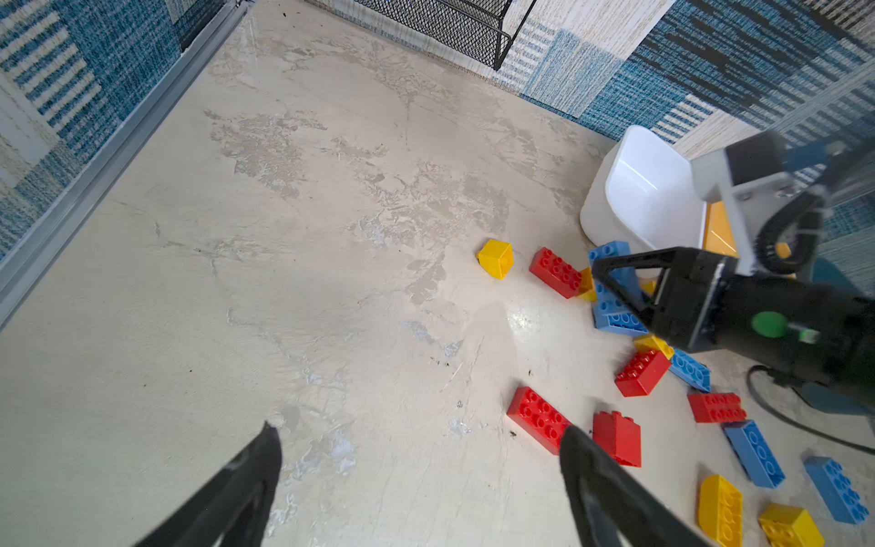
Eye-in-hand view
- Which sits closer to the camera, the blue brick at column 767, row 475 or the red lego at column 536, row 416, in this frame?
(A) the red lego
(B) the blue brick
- A
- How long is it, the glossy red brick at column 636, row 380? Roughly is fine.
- 3 inches
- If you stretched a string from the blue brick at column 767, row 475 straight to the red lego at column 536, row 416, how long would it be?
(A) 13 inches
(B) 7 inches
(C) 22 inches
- A
